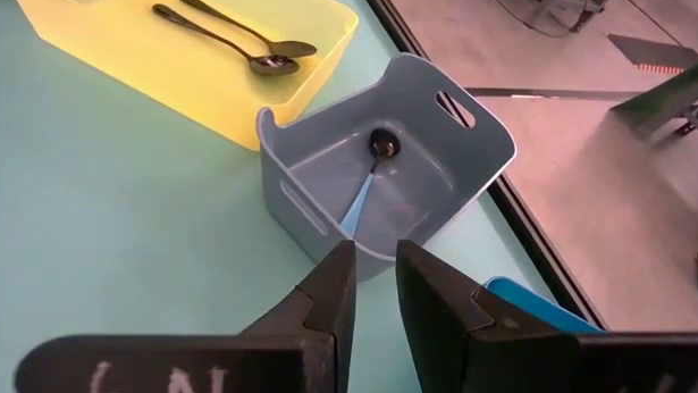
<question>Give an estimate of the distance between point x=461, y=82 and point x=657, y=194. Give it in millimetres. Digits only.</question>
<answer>1336</answer>
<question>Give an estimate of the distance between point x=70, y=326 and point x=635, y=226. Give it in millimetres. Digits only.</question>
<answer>2361</answer>
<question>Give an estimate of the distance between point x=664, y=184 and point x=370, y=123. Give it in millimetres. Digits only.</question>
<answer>2631</answer>
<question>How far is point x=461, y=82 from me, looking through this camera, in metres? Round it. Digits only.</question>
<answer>2.03</answer>
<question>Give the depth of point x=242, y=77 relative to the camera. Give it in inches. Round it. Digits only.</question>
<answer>15</answer>
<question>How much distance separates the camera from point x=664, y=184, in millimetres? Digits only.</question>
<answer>2208</answer>
